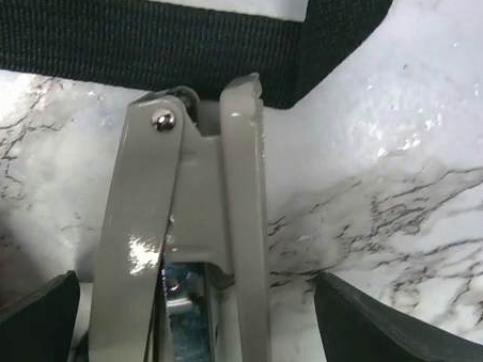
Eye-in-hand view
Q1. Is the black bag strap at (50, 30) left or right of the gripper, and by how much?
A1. 3.9 centimeters left

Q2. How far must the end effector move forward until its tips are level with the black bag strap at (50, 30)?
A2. around 3.7 centimeters

